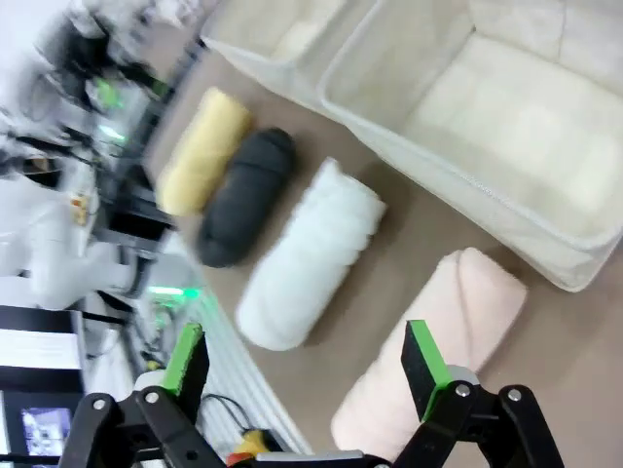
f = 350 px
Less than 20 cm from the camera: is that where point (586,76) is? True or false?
false

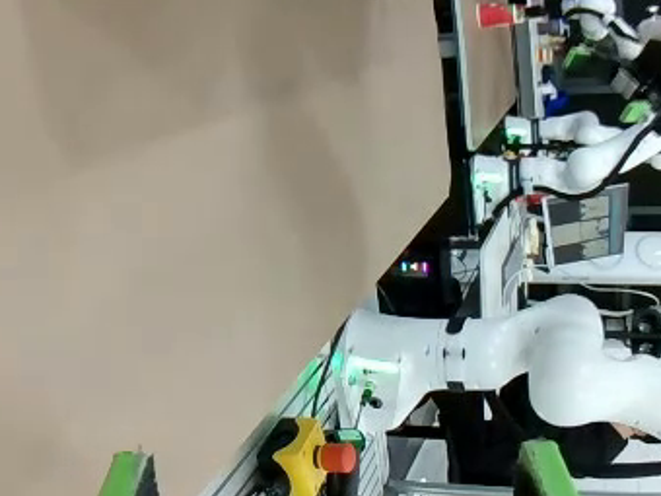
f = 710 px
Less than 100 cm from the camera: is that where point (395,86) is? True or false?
true

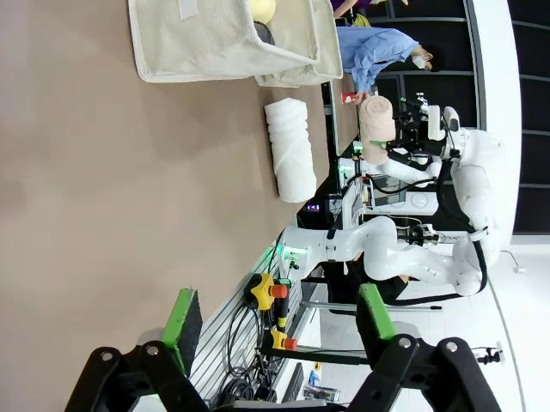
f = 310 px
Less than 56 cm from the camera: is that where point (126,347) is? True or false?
true

